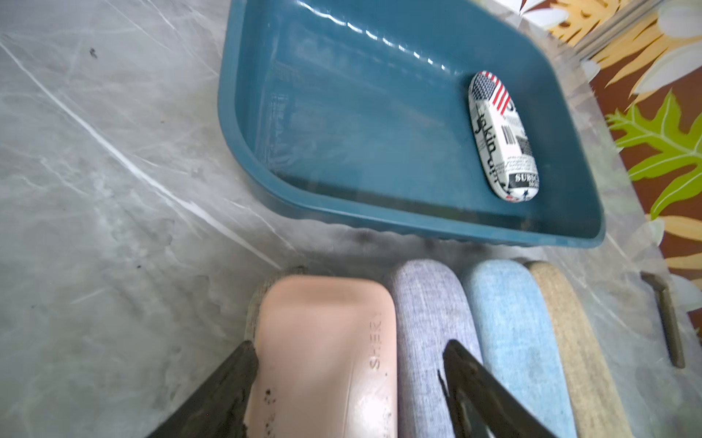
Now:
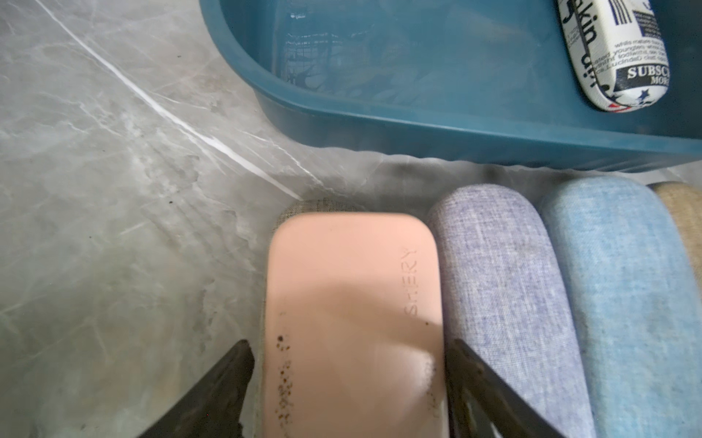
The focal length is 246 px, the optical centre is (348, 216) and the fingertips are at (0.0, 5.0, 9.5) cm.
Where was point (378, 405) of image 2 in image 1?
out of view
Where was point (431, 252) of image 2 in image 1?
[391, 314]
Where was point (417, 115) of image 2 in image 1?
[383, 213]
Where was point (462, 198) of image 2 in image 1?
[410, 270]
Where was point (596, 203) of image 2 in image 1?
[496, 279]
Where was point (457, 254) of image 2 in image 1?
[407, 317]
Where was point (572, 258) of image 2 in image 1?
[482, 321]
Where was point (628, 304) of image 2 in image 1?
[517, 356]
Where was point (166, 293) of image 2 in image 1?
[123, 368]
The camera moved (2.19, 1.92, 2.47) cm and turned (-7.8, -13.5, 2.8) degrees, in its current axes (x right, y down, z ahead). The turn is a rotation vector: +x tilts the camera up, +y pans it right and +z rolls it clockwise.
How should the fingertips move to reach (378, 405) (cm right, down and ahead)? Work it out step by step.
Match in image 1: out of view, so can't triangulate
Depth by eye ≈ 7.8 cm
Right of the camera ≈ 0.9 cm
Down from the camera ≈ 5.6 cm
From the fingertips = (right, down, depth) − fingertips = (0.9, 5.6, 7.8) − (0.0, 5.0, 9.5) = (0.9, 0.6, -1.7) cm
Between the fingers? yes
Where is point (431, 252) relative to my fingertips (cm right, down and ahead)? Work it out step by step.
Match in image 1: (391, 314)
Lens distortion: small, but non-square pixels can throw off triangulation
Depth by eye ≈ 9.0 cm
Right of the camera = (x − centre x) × depth / focal length = (431 − 348) × 9.0 / 246 = 3.0 cm
Down from the camera = (y − centre y) × depth / focal length = (252 − 216) × 9.0 / 246 = 1.3 cm
From the fingertips = (right, down, depth) − fingertips = (3.0, 1.3, 9.0) − (0.0, 5.0, 9.5) = (3.0, -3.7, -0.5) cm
Between the fingers? no
